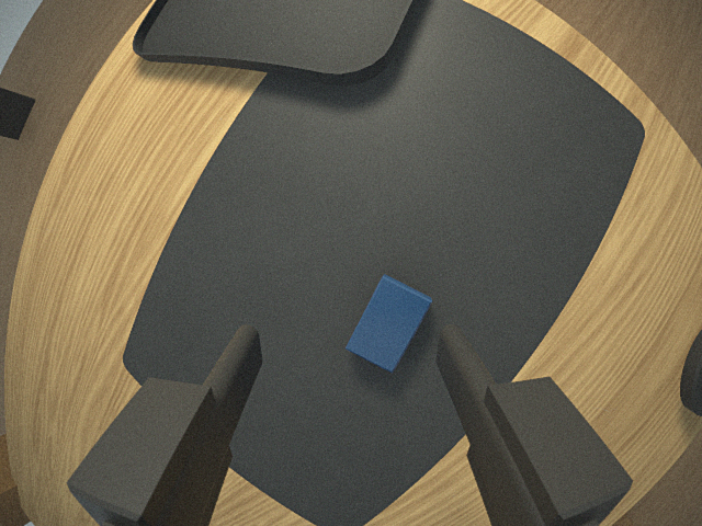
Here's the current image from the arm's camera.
The move that takes the tool tip to the point at <654, 441>, in its own frame, is 27.8 centimetres to the right, 14.4 centimetres down and 1.6 centimetres forward.
The sideways and vertical offset from the gripper's axis to the point at <197, 151> is 12.3 centimetres to the left and 8.1 centimetres up.
The distance from the camera to the point at <672, 273> is 16.3 centimetres.
Centering the claw on the point at <672, 273> means moving it 25.7 centimetres to the right and 0.5 centimetres up.
With the gripper as reference, the block sits to the right.
Moving straight along its axis, the tool tip reaches the level of the block after 7.6 centimetres.
From where the picture was taken, the point at <197, 151> is about 22.9 centimetres away.
